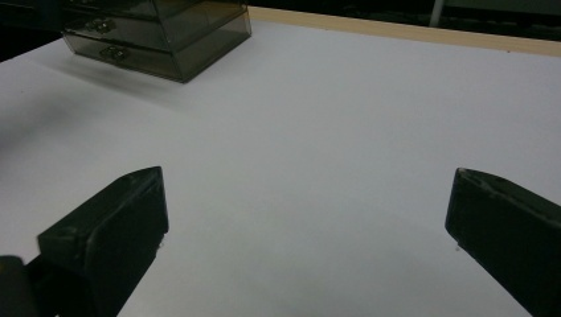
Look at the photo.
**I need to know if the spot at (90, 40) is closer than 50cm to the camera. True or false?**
true

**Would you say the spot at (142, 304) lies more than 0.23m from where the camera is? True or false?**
false

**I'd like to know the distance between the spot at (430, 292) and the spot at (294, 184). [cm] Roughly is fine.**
Just about 10cm.

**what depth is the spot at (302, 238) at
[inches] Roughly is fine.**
Approximately 7in.

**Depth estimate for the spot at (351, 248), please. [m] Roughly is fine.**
That's 0.16m.

